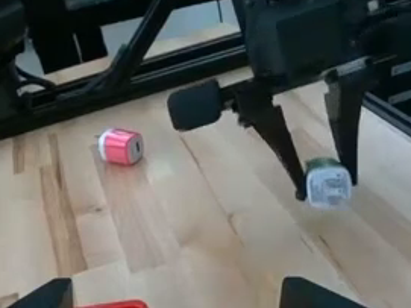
<question>What width must the gripper clear to close on the block near (x=326, y=184)? No need to be exact. Tell me briefly.</question>
<answer>About 1 inch, judging by the image.</answer>
